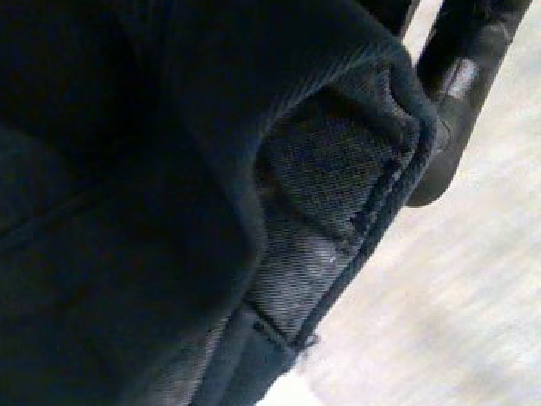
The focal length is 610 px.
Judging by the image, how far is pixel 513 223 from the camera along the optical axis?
561 mm

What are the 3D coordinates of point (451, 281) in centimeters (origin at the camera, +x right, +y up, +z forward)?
(16.7, -7.3, 58.2)

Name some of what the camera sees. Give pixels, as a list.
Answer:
- stitched hem [348, 208]

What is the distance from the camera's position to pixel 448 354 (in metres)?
0.589

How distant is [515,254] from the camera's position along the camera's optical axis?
56.3 centimetres

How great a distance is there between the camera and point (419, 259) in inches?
23.22

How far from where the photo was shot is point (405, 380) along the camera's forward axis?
604 millimetres

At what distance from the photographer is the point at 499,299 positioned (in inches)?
22.47

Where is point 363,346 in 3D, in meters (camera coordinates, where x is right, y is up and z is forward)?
(0.091, -0.141, 0.614)

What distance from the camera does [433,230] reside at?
0.583 m

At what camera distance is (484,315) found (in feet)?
1.891
